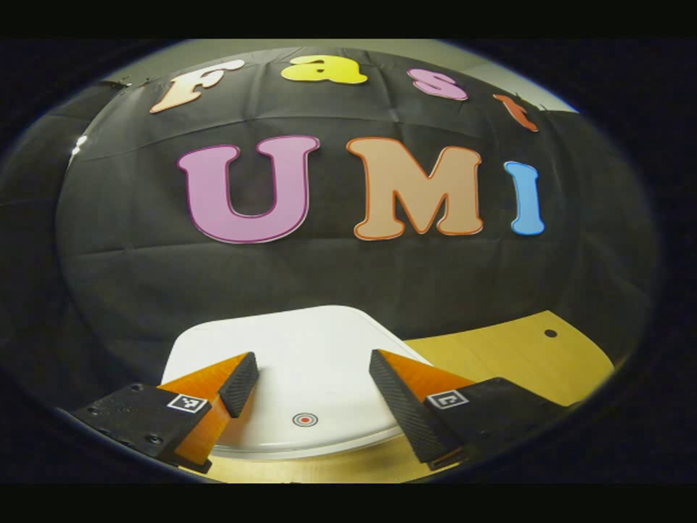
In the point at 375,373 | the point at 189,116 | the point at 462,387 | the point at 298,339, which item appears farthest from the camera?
the point at 189,116

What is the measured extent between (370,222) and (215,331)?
379mm

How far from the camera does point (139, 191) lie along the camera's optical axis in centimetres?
34.7

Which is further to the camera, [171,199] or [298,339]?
[171,199]

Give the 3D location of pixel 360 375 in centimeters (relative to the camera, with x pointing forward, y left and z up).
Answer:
(14.5, -1.1, -9.2)

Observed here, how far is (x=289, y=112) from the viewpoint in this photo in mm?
376

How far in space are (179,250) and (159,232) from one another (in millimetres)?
76

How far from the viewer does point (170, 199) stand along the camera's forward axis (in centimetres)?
38.0

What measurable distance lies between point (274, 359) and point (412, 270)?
1.423 feet

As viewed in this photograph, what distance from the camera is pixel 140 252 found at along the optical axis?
380 millimetres

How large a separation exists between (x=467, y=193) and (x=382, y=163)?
0.227 meters

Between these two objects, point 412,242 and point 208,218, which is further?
point 412,242

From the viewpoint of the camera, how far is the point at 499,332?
0.555 metres

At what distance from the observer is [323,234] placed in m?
0.473

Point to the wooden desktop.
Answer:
[501,356]

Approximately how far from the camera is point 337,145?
413 millimetres

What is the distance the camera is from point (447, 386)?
0.089m

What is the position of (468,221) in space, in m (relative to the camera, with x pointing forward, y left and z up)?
(0.505, -0.301, 0.109)
